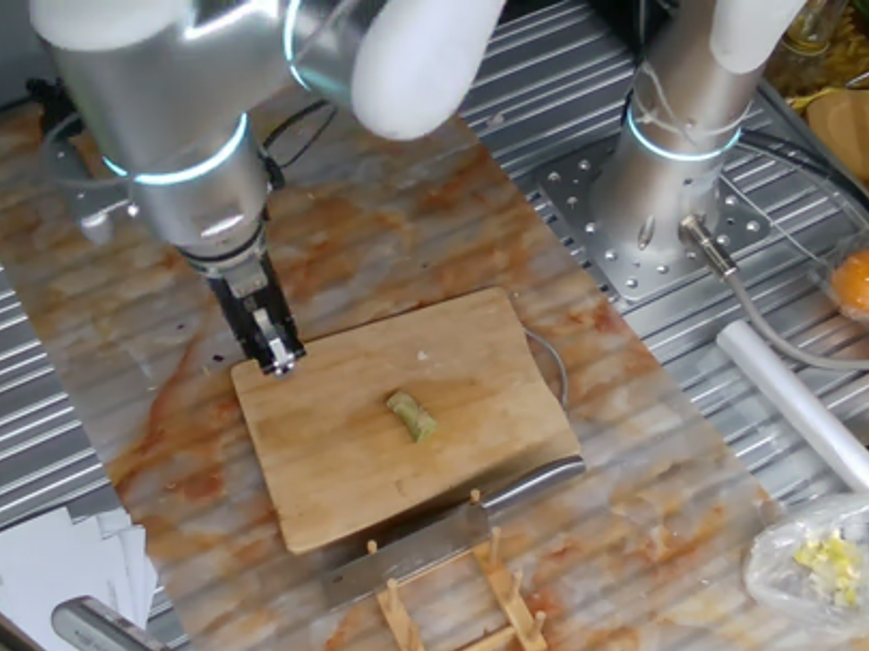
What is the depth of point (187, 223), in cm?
68.5
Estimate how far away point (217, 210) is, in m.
0.682
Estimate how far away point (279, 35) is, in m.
0.597
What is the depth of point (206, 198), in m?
0.668
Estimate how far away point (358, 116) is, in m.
0.603
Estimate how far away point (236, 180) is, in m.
0.676
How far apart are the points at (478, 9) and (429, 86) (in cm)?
5.3
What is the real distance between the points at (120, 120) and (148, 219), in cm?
10.6
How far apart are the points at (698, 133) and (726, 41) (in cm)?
13.3
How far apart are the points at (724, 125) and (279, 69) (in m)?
0.590
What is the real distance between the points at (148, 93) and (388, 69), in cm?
14.4
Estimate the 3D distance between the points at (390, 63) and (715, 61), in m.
0.510
